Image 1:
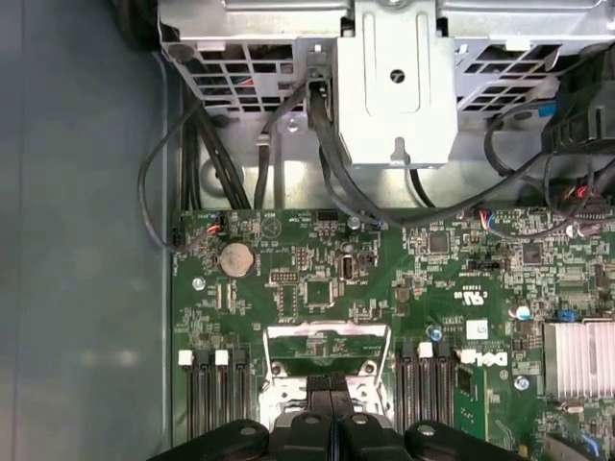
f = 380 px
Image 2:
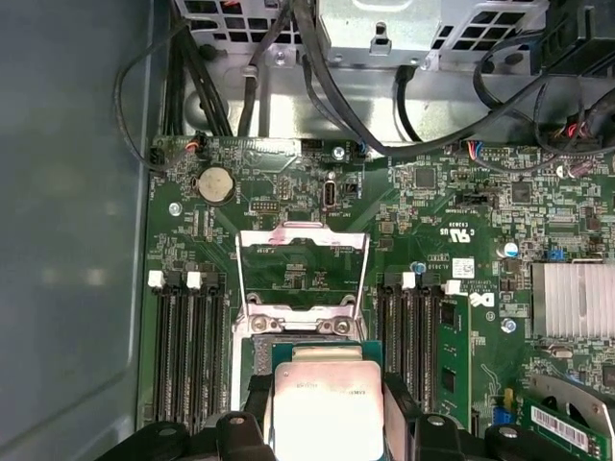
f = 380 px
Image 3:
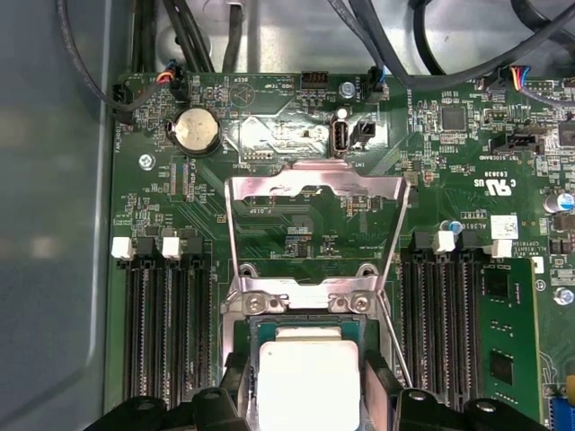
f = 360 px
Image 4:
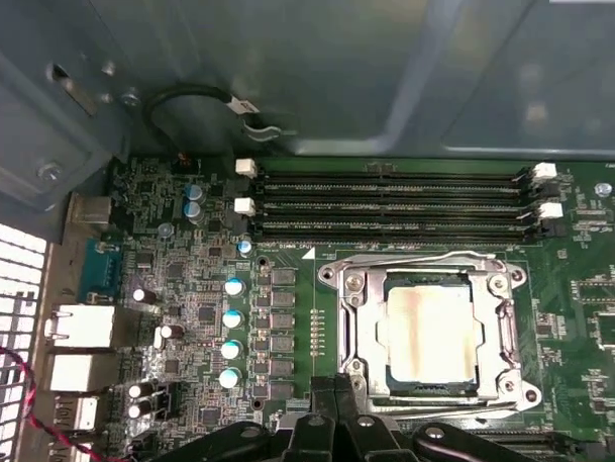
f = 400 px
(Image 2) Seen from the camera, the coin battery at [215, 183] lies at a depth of 22 cm.
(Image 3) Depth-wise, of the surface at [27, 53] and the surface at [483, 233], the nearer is the surface at [27, 53].
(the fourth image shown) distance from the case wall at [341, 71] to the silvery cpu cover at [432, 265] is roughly 10 cm
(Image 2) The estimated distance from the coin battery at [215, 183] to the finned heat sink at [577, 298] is 21 cm.
